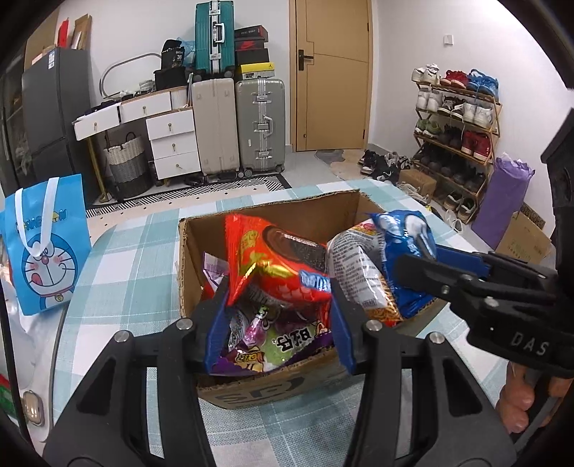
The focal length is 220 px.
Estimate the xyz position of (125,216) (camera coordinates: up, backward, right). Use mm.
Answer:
(61, -1319, -1123)

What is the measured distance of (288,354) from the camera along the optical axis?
0.100 meters

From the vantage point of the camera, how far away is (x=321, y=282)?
10.7cm

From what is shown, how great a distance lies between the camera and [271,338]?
0.339 feet

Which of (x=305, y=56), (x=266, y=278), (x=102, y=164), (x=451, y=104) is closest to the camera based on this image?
(x=266, y=278)

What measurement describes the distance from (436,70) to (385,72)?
1129 mm

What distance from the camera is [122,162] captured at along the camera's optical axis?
1354 mm

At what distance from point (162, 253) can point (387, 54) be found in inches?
118.96

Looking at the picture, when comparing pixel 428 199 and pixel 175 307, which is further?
pixel 428 199

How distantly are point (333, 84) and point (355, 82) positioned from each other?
33.0cm

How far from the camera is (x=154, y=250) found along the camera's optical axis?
32.3 cm

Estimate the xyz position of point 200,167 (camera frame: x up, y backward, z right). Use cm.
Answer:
(45.7, -164.4, -63.9)

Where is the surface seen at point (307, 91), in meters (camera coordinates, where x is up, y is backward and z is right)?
(1.473, -2.113, 0.302)

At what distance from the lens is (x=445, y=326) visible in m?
0.192

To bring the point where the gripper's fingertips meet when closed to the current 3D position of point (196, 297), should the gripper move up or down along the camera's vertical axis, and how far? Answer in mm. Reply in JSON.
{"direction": "down", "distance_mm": 25}

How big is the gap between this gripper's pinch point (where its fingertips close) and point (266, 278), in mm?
31

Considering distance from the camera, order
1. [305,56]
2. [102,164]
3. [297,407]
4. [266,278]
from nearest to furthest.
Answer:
[266,278] < [297,407] < [102,164] < [305,56]

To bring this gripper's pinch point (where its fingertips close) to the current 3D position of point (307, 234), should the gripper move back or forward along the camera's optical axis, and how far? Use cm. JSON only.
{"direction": "forward", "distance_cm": 11.2}

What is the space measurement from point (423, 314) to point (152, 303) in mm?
292

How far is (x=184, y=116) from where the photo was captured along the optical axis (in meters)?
1.374

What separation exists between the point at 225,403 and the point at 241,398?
18 mm

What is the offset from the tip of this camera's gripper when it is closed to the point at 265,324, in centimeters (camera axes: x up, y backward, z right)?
(-1.7, 2.5, -0.8)

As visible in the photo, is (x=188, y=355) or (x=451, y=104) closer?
(x=188, y=355)

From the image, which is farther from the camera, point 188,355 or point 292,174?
point 292,174

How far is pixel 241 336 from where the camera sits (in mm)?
99

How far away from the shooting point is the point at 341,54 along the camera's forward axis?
1.948m

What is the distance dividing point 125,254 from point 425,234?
1.356 ft
